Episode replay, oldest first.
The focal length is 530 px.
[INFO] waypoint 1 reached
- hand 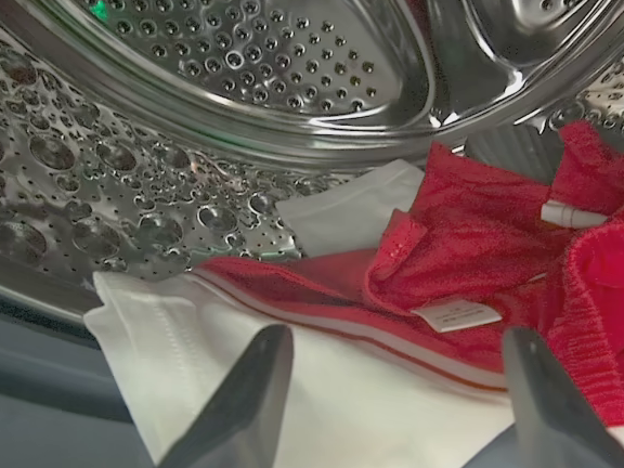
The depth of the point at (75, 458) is 16.5 cm.
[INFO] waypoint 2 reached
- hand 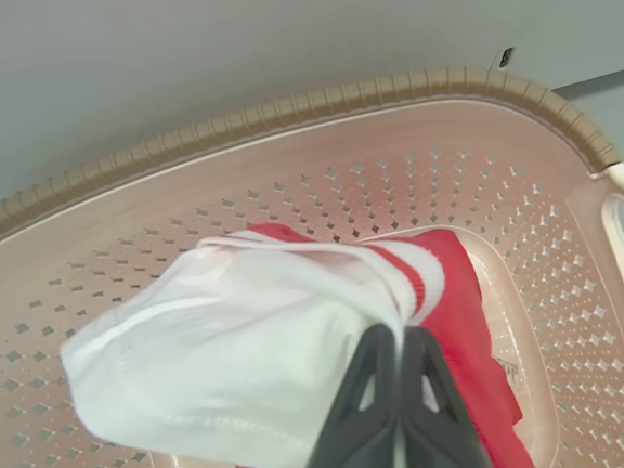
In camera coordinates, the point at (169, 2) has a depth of 19.8 cm.
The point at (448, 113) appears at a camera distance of 21.1 cm.
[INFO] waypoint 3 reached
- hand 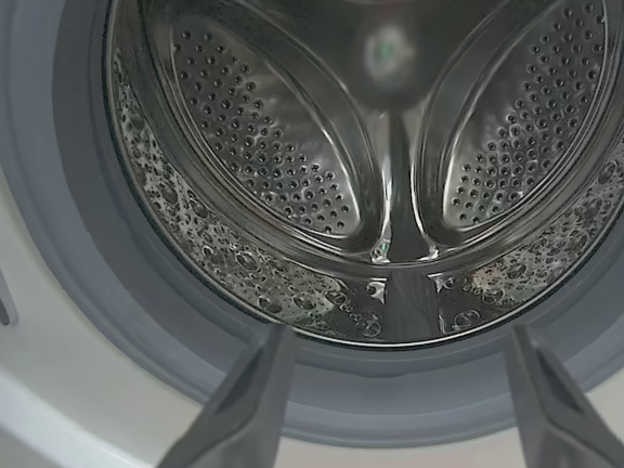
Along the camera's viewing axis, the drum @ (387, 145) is 60.3 cm out.
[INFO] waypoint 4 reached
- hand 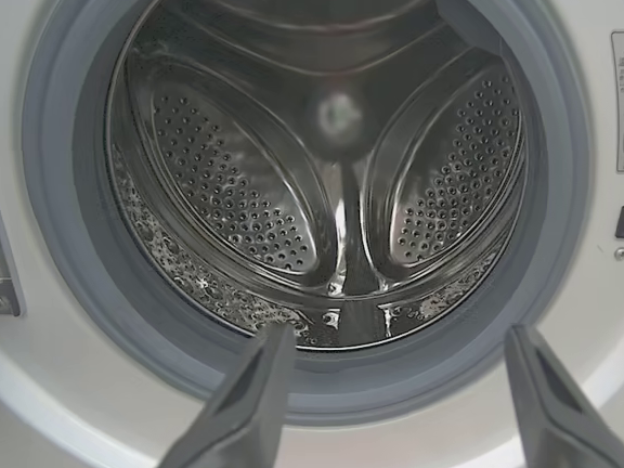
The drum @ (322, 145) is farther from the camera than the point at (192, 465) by 60.8 cm.
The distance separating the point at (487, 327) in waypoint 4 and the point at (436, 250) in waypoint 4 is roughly 37.3 cm.
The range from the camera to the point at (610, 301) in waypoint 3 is 26.1 cm.
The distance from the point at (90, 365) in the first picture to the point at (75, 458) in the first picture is 3.5 cm.
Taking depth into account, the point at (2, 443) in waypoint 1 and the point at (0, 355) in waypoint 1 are 3.1 cm apart.
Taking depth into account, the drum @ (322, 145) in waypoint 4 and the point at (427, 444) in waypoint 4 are 40.8 cm apart.
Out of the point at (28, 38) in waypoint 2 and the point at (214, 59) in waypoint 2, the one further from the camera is the point at (214, 59) in waypoint 2.
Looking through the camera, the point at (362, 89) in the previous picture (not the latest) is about 57.9 cm away.
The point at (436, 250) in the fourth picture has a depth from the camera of 71.2 cm.
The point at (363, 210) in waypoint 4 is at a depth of 70.6 cm.
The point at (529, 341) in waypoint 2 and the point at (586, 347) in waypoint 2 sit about 4.0 cm from each other.
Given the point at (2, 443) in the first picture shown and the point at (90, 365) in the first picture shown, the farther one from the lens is the point at (90, 365) in the first picture shown.
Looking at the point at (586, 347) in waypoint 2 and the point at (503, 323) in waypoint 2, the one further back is the point at (503, 323) in waypoint 2.
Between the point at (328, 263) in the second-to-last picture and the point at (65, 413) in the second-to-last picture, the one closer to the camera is the point at (65, 413) in the second-to-last picture.
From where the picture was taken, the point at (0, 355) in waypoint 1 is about 18.1 cm away.
